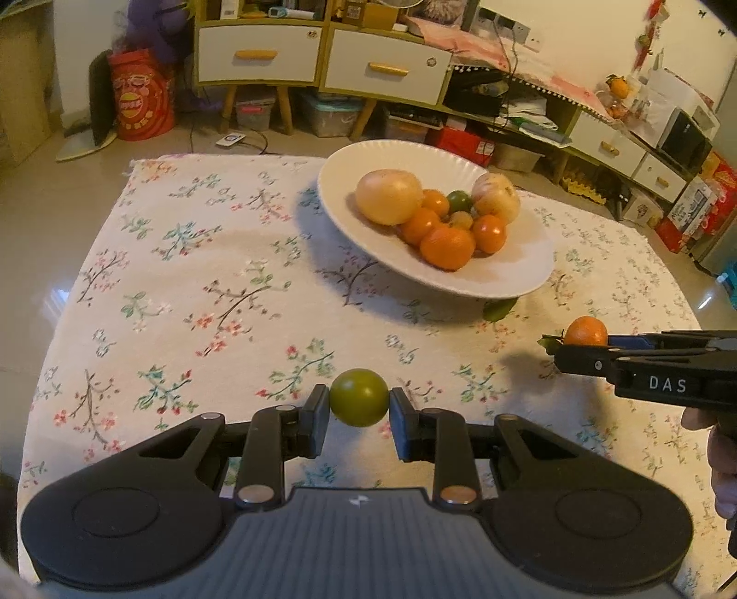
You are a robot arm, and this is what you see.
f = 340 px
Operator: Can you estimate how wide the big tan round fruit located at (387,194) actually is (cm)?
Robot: 5.0
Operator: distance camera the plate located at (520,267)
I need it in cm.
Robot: 25.5
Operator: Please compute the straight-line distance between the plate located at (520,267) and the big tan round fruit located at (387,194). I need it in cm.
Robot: 12.3
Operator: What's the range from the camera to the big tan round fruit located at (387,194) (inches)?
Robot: 9.2
